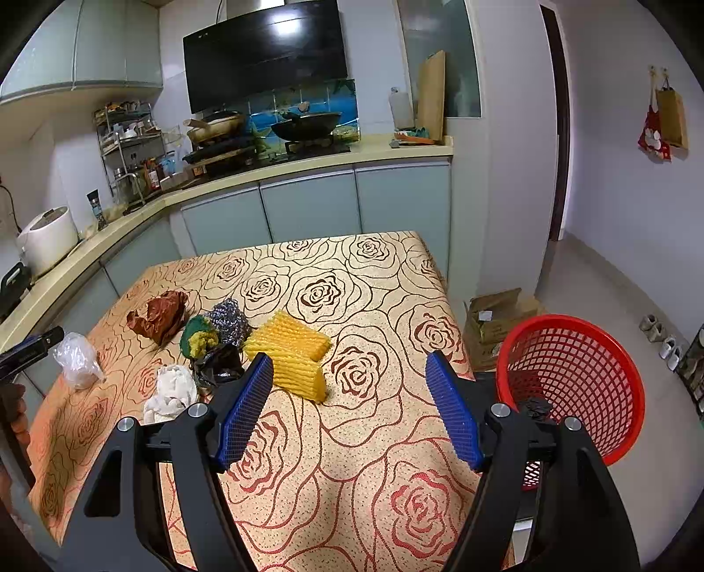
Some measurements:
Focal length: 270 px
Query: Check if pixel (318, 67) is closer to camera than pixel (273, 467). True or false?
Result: false
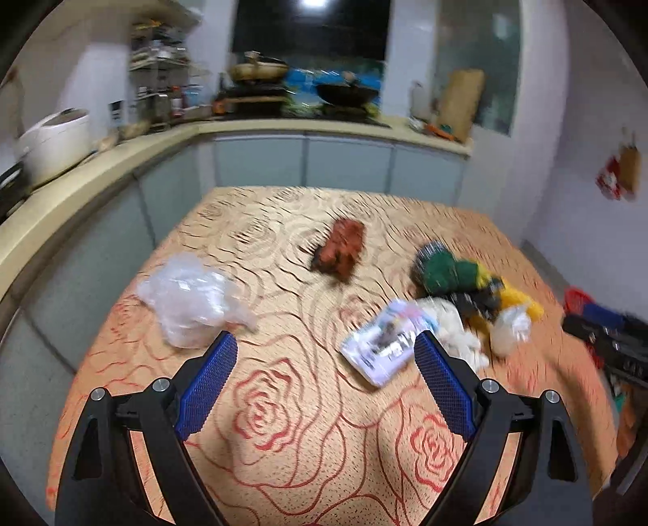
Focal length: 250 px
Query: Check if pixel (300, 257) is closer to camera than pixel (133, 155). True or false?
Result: true
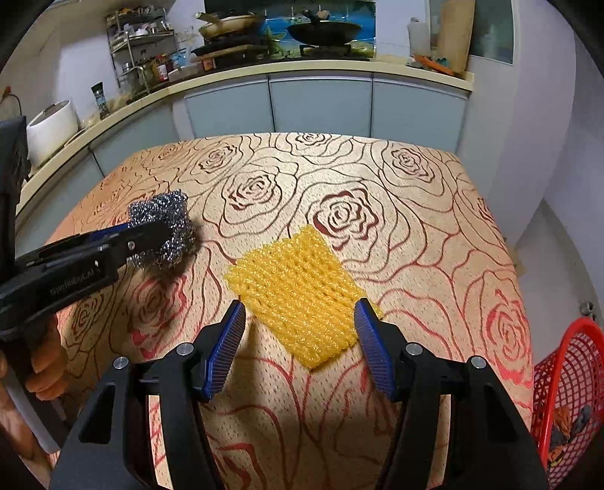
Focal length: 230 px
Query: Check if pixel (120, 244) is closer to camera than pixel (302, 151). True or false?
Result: true
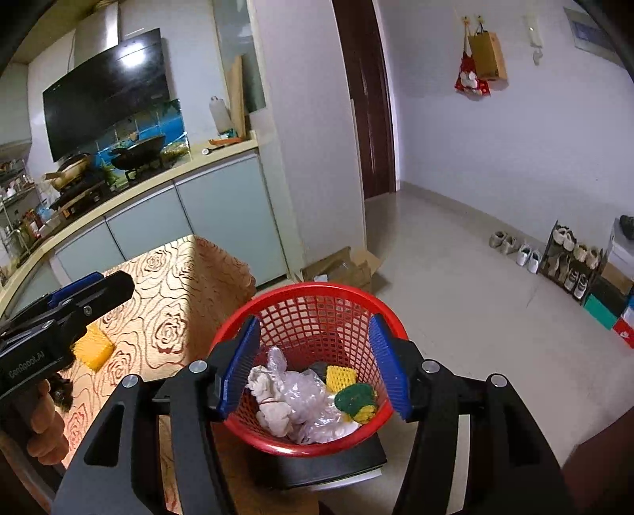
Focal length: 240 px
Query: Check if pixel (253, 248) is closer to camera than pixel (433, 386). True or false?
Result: false
